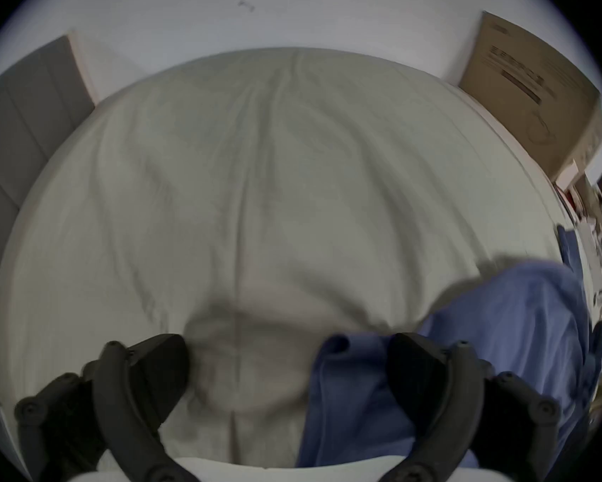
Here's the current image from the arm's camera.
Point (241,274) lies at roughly 3.7 in from the camera.
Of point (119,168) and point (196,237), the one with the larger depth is point (119,168).
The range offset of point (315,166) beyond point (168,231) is 1.2 in.
